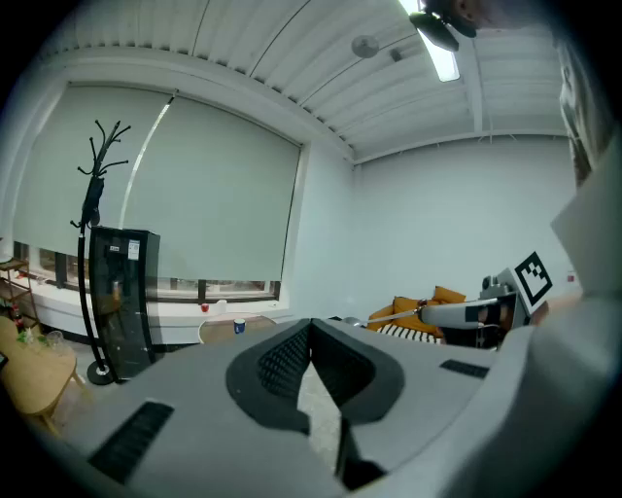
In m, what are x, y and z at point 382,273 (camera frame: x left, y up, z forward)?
(-1.004, -0.352, 1.934)

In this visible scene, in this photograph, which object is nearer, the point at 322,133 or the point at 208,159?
the point at 208,159

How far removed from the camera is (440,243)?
1.436 meters

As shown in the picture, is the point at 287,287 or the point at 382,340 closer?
the point at 382,340

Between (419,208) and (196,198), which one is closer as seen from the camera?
(196,198)

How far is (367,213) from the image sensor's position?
2187 mm

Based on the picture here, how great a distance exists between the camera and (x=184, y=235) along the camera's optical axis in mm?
1105

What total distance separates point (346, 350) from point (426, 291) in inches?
80.34

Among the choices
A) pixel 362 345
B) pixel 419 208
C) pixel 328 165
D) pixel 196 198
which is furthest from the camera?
pixel 328 165

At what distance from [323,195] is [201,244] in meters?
1.571

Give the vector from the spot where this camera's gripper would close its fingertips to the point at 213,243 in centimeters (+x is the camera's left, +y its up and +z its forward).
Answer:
(96.6, 10.4, 117.8)

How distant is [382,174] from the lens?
2054mm

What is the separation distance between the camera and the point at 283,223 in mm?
1792

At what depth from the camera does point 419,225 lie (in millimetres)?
1645

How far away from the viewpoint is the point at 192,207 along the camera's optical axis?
113.9 centimetres

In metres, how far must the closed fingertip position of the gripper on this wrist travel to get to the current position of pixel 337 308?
2.385

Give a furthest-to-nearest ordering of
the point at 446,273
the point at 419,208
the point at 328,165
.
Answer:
the point at 328,165 → the point at 419,208 → the point at 446,273

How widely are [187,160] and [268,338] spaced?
1.762m

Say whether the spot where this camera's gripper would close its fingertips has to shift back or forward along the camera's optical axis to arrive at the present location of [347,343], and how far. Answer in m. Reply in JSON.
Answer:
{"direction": "back", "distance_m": 0.039}

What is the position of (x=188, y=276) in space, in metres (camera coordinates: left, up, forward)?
(1.158, -0.264, 1.137)

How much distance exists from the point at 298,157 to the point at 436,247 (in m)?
2.166

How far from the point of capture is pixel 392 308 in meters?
1.582

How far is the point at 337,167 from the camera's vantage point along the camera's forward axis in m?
2.119

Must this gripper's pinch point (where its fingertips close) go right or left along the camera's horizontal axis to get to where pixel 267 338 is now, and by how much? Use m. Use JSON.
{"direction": "left", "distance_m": 0.035}

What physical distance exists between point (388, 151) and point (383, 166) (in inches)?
10.37

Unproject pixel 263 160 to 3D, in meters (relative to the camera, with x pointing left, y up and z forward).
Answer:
(0.562, 1.050, 1.559)

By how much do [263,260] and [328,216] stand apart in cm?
105.9
